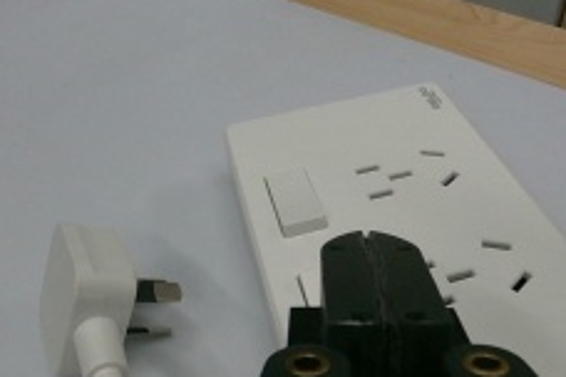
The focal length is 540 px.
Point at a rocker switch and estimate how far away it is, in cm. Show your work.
Position in the image: (294, 202)
Edge pixels: (275, 207), (315, 193)
Size in the image = √((315 − 275)² + (207 − 193)²) = 42 px
Physical size ≈ 1.3 cm
Depth = focal length × physical size ÷ size in the image = 540 × 1.3 ÷ 42 = 16.7 cm
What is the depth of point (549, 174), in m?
0.207
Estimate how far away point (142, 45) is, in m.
0.299
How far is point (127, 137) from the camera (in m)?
0.242
